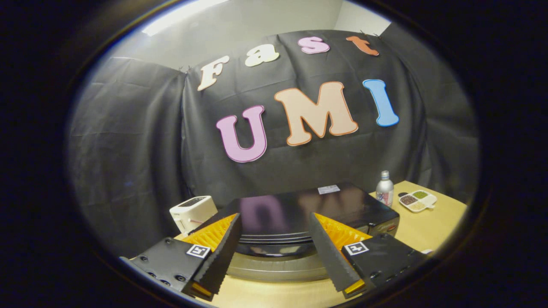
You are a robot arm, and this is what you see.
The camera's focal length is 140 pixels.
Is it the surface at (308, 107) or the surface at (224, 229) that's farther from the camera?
The surface at (308, 107).
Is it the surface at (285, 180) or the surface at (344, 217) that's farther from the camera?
The surface at (285, 180).
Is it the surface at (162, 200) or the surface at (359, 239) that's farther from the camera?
The surface at (162, 200).
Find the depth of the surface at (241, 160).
~0.705 m.
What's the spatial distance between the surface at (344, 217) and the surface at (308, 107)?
~0.572 m.
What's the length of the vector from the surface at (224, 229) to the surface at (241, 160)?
~0.619 m.
